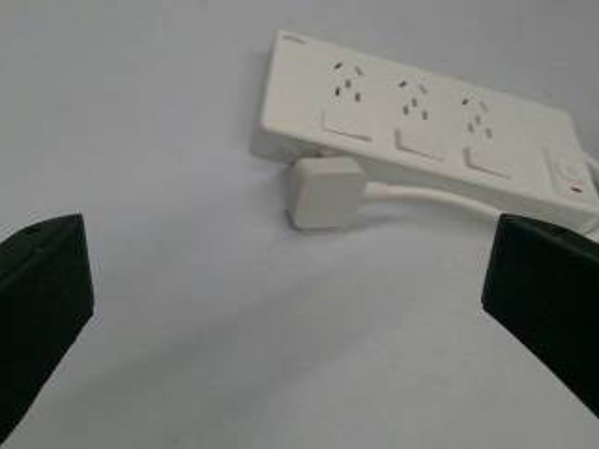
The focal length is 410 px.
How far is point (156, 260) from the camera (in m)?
0.20
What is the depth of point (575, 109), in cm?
33.1
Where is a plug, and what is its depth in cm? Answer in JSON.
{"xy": [328, 180], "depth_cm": 19.7}
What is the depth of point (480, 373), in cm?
20.5
